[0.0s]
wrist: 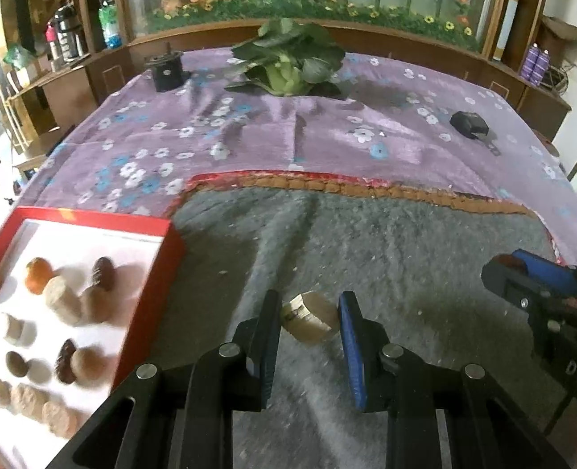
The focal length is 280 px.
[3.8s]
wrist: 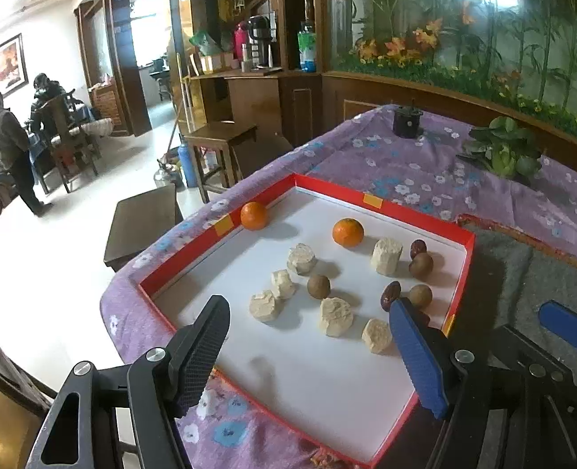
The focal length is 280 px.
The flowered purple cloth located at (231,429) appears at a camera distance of 6.3 inches.
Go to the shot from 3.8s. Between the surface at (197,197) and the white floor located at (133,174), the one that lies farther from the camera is the white floor located at (133,174).
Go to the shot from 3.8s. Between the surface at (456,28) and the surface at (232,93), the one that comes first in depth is the surface at (456,28).
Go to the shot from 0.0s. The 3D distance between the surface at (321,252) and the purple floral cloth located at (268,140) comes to 6.3 inches.
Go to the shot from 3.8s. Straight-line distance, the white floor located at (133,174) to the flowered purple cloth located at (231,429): 101.7 inches.
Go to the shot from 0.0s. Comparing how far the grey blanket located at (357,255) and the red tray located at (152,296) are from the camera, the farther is the grey blanket.
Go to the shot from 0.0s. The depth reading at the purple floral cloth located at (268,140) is 11.6 inches.
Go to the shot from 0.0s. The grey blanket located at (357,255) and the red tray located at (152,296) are 5.7 inches apart.
